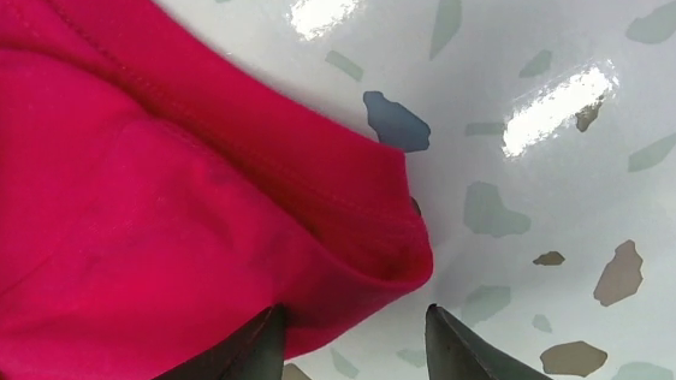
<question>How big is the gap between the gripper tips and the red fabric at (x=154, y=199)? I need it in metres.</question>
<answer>0.07</answer>
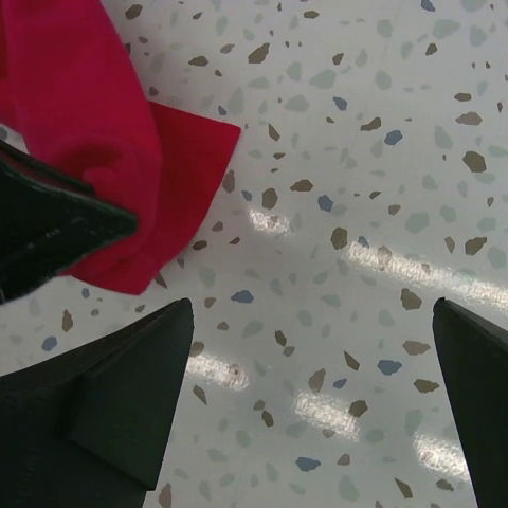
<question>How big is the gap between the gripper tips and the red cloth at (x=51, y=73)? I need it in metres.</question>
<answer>0.25</answer>
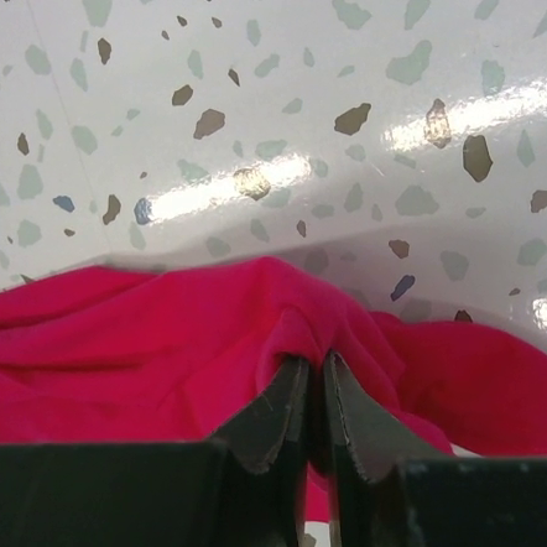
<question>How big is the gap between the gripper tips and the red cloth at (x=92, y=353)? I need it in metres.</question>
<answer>0.18</answer>
